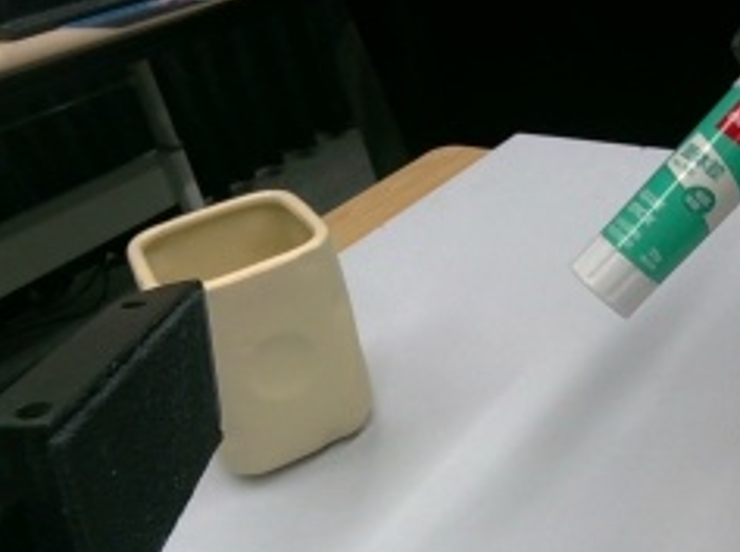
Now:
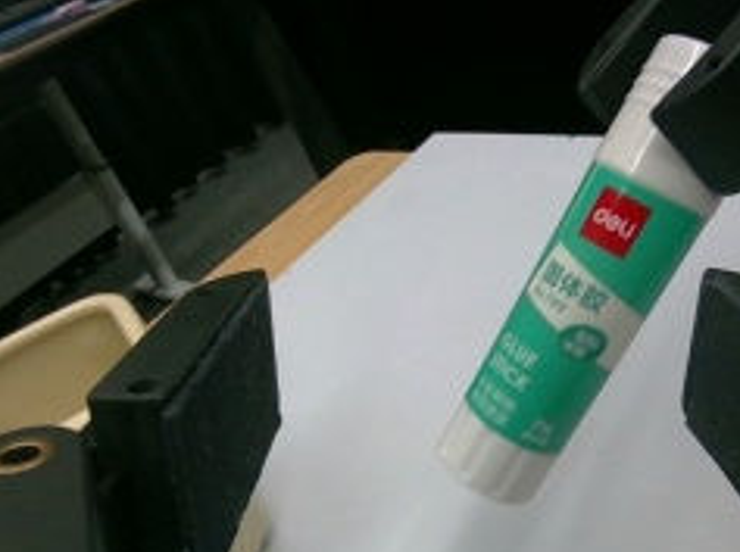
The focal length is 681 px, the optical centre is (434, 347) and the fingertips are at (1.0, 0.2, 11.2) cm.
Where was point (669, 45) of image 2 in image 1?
out of view
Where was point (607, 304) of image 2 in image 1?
[722, 175]
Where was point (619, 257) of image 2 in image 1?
[739, 145]
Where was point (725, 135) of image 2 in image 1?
out of view
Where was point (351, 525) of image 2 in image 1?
[441, 409]
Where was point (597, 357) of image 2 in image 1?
[706, 213]
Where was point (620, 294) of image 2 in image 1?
[733, 171]
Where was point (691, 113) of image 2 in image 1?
out of view
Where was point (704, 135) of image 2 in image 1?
out of view
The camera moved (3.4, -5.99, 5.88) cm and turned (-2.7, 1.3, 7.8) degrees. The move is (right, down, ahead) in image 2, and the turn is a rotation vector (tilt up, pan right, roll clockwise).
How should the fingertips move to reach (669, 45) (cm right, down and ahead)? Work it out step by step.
Match in image 1: out of view, so can't triangulate
Depth by eye ≈ 12.1 cm
Right of the camera = (x − centre x) × depth ÷ focal length = (669 − 434) × 12.1 ÷ 681 = 4.2 cm
Down from the camera = (y − centre y) × depth ÷ focal length = (45 − 347) × 12.1 ÷ 681 = -5.4 cm
Offset = (right, down, depth) − fingertips = (4.2, -5.4, 12.1) − (1.0, 0.2, 11.2) = (3.2, -5.6, 0.9) cm
Is that point where the fingertips would close? no
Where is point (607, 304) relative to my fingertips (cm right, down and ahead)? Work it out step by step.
Match in image 1: (722, 175)
Lens distortion: small
Corrected for the turn = (722, 175) rotated by (2.7, -1.3, -7.8) degrees = (680, 105)
Shift in y = 105 − 304 = -199 px
Pixels from centre = 105 − 347 = -242 px
Depth = (focal length × move down − pixels from centre × move ahead) ÷ shift = (681 × (-5.99) − (-242) × 5.88) ÷ (-199) = (-4079.19 − (-1422.96)) ÷ (-199) = -2656.23 ÷ (-199) = 13.3 cm
Right of the camera = (x − centre x) × depth ÷ focal length = (607 − 434) × 13.3 ÷ 681 = 3.4 cm
Down from the camera = (y − centre y) × depth ÷ focal length = (304 − 347) × 13.3 ÷ 681 = -0.8 cm
Offset = (right, down, depth) − fingertips = (3.4, -0.8, 13.3) − (1.0, 0.2, 11.2) = (2.4, -1.0, 2.1) cm
Is that point where the fingertips would close? no
